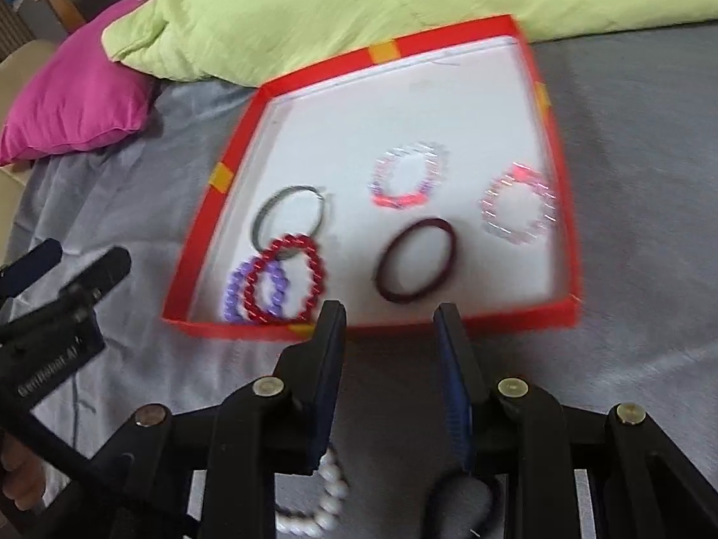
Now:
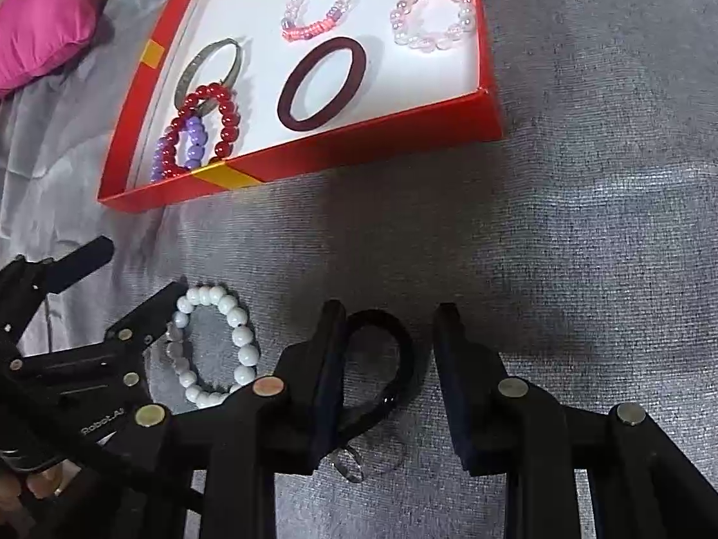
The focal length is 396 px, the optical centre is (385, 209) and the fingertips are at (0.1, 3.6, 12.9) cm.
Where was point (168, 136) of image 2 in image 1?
[248, 275]
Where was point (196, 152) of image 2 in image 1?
[279, 298]
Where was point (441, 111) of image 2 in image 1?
[533, 312]
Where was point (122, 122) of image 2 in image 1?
[190, 243]
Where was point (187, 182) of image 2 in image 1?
[271, 328]
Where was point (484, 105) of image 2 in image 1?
[574, 309]
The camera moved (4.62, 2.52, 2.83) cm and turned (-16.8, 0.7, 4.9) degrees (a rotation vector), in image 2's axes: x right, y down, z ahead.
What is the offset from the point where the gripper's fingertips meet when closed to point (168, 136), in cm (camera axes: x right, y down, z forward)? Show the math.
Match in image 1: (248, 275)
Lens distortion: too large to triangulate
Depth by eye: about 22.3 cm
Right of the camera: about -13.9 cm
Down from the camera: about -4.7 cm
Offset = (right, down, depth) - fingertips = (-13.9, -4.7, 22.3) - (0.1, 3.6, 12.9) = (-14.0, -8.3, 9.4) cm
If I closed now, would that point be between the fingertips? no
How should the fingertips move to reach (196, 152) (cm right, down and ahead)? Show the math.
Match in image 1: (279, 298)
Lens distortion: too large to triangulate
Depth by eye: about 21.6 cm
Right of the camera: about -11.3 cm
Down from the camera: about -3.4 cm
Offset = (right, down, depth) - fingertips = (-11.3, -3.4, 21.6) - (0.1, 3.6, 12.9) = (-11.4, -7.0, 8.7) cm
If I closed now, would that point be between the fingertips? no
